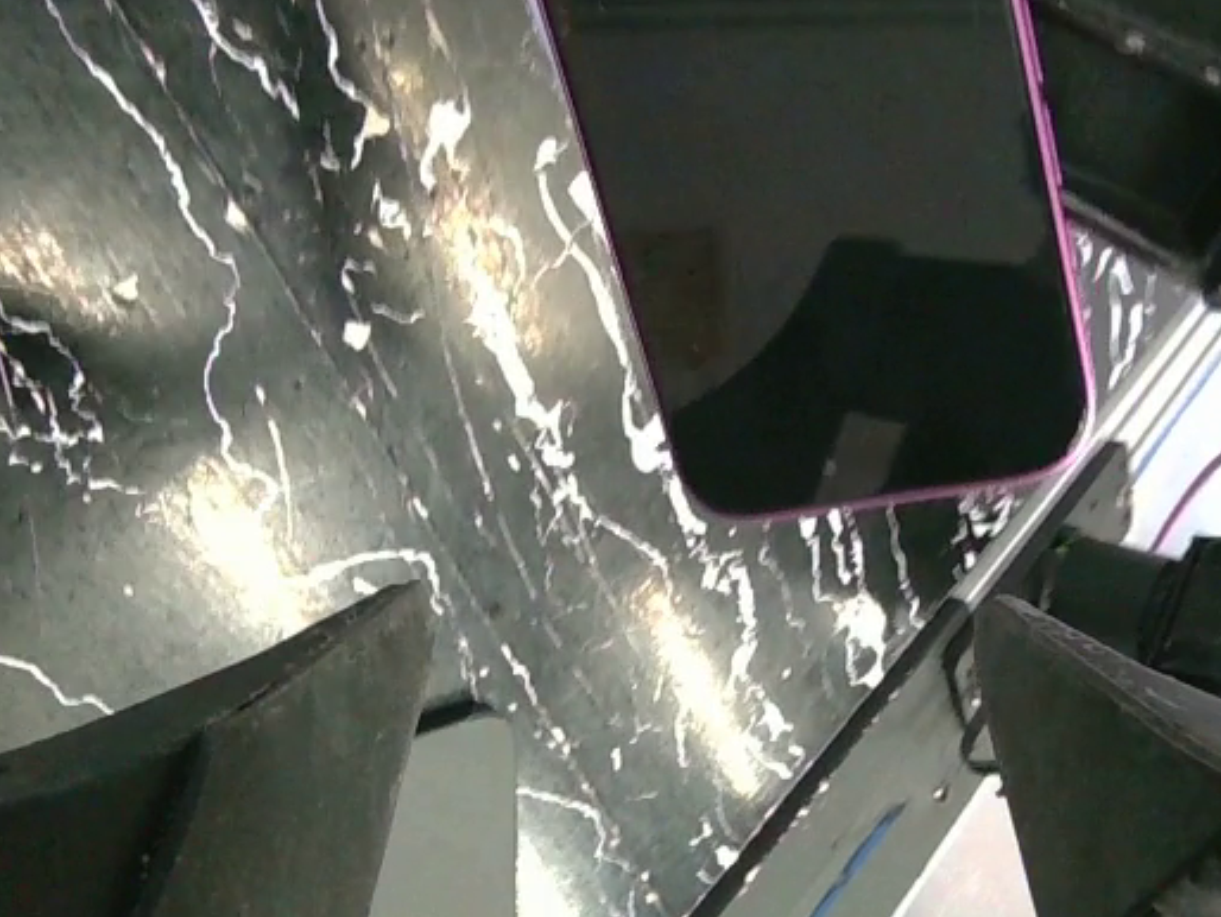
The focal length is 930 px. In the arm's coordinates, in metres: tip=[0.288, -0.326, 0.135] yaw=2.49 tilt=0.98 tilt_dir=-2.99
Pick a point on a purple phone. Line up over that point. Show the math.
Purple phone: at (806, 98)
Where the gripper would land: (363, 491)
Gap right in the image ≈ 0.011 m
Gap up in the image ≈ 0.078 m
Image right, in the arm's axes = (cos(yaw), sin(yaw)) = (cos(2.49), sin(2.49)) = (-0.795, 0.606)
Image up, in the arm's axes = (-sin(yaw), cos(yaw)) = (-0.606, -0.795)
Move = gap right × image right + gap up × image up = 0.011 × (-0.795, 0.606) + 0.078 × (-0.606, -0.795) = (-0.056, -0.055) m
Target = tip + move = (0.288, -0.326) + (-0.056, -0.055) = (0.232, -0.381) m
Distance to move = √((-0.056)² + (-0.055)²) = 0.078 m
Lined up before the move (within 0.02 m)? 0.078 ≥ 0.02, so no
